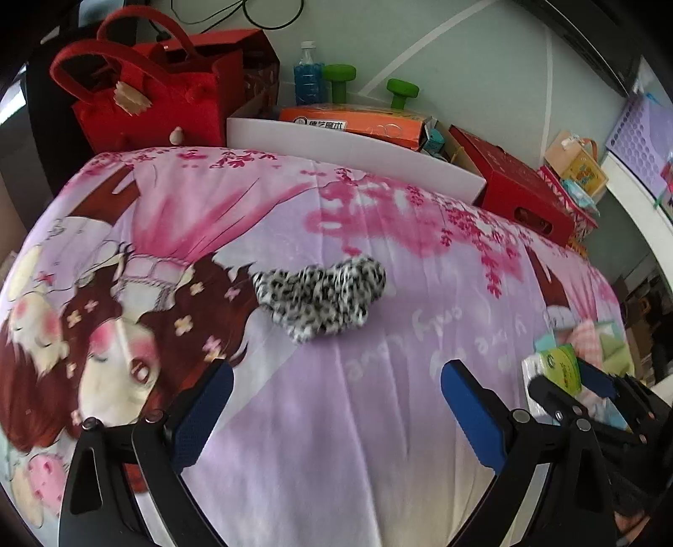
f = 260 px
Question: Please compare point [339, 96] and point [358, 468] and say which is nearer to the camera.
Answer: point [358, 468]

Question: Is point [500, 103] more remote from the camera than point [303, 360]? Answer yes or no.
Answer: yes

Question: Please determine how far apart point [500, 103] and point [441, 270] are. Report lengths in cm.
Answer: 60.2 centimetres

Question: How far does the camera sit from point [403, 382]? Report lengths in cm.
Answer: 17.0 centimetres

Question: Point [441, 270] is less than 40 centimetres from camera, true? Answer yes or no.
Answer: yes

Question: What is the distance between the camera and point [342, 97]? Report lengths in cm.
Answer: 45.9 centimetres

